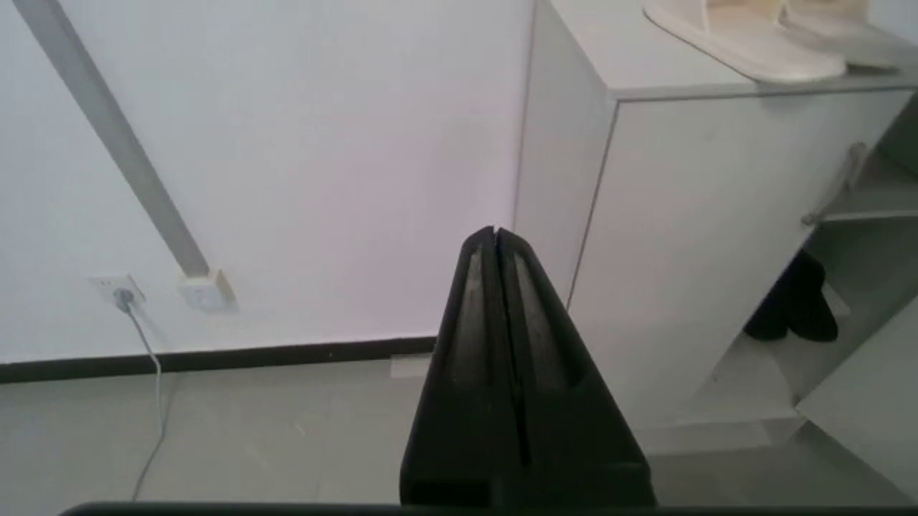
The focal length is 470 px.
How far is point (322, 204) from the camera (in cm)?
75.2
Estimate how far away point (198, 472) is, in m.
0.906
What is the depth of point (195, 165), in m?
0.686
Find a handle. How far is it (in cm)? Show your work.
Location: (842, 185)
Edge pixels: (813, 224), (867, 146)
Size in the image = sqrt((867 - 813)**2 + (224 - 146)**2) = 95 px
Physical size ~ 8.3 cm
Depth = focal length * physical size / size in the image = 470 * 8.3 / 95 = 41.1 cm
